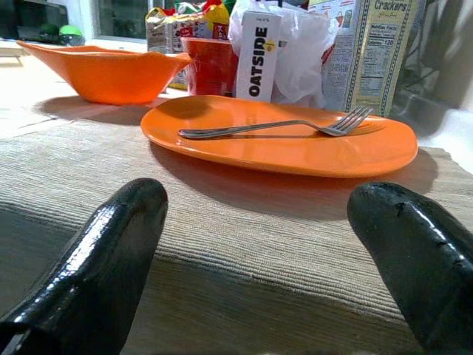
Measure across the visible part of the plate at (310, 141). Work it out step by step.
Actual span ≈ 20.7 cm
Endpoints: (141, 121), (416, 155)
Span in the image = √((416 - 141)² + (155 - 121)²) = 277 px
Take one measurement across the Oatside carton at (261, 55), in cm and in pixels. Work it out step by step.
Actual span ≈ 4.6 cm
Endpoints: (240, 53), (276, 57)
Span in the image = √((276 - 240)² + (57 - 53)²) = 36 px
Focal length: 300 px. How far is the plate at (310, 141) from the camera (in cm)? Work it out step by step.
Depth = focal length · actual span / span in the image = 300 · 20.7 / 277 = 22.4 cm
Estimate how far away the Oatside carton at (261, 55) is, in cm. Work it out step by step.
Depth = focal length · actual span / span in the image = 300 · 4.6 / 36 = 38.3 cm
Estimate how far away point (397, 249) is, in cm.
7.7
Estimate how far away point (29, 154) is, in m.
0.19
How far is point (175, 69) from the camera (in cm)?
35.6
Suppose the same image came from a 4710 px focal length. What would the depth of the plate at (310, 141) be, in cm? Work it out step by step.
Depth = focal length · actual span / span in the image = 4710 · 20.7 / 277 = 352.0 cm
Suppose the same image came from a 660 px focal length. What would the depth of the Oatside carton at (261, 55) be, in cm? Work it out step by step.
Depth = focal length · actual span / span in the image = 660 · 4.6 / 36 = 84.3 cm
